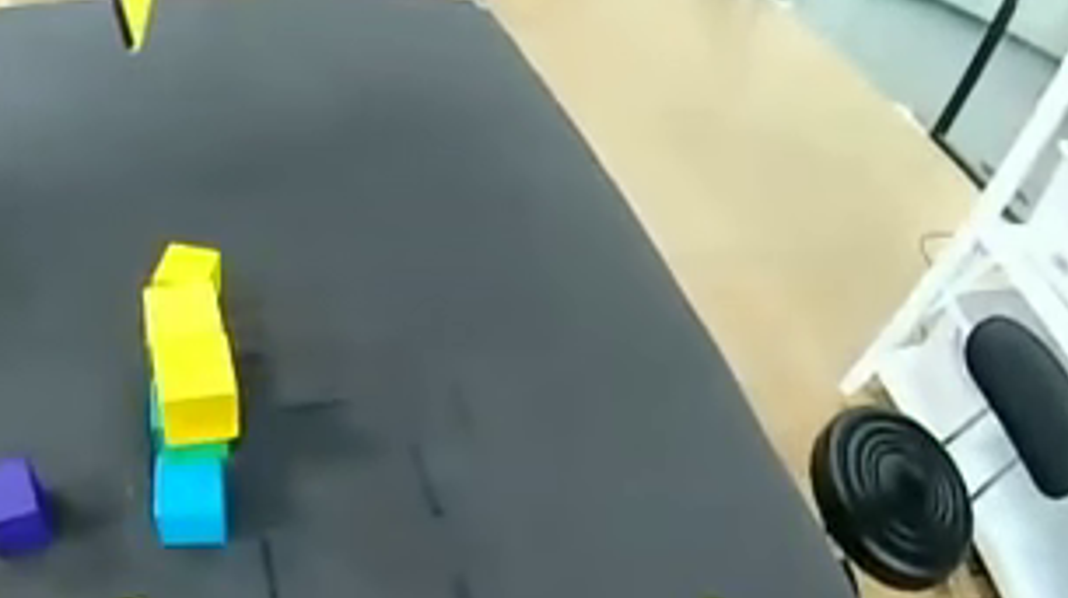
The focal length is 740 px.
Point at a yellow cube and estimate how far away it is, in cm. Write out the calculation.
Location: (194, 365)
Edge pixels: (188, 332), (202, 443)
Span in the image = sqrt((202 - 188)**2 + (443 - 332)**2) = 112 px
Real span ~ 4.3 cm
Depth = focal length * real span / span in the image = 740 * 4.3 / 112 = 28.4 cm
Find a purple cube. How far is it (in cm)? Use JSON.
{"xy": [5, 494], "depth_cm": 27.5}
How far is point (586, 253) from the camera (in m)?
0.50
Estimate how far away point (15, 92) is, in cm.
50.7
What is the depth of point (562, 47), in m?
2.45
